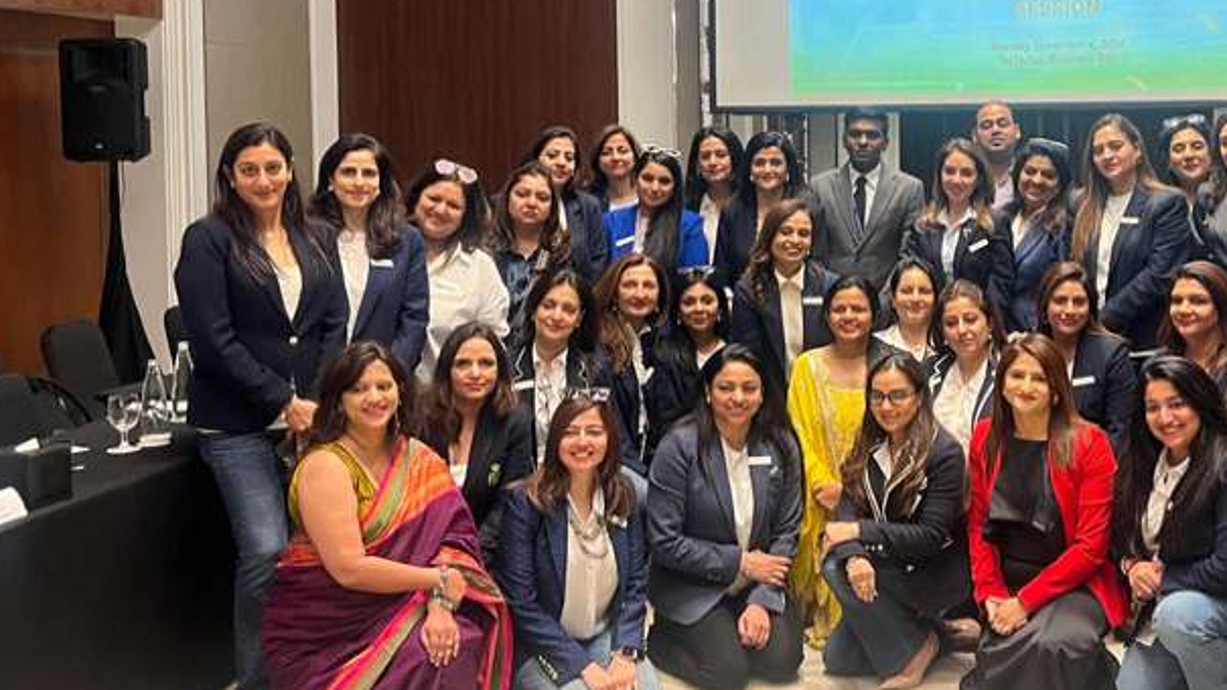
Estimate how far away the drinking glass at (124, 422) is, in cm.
374.4
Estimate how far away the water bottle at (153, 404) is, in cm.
392.6
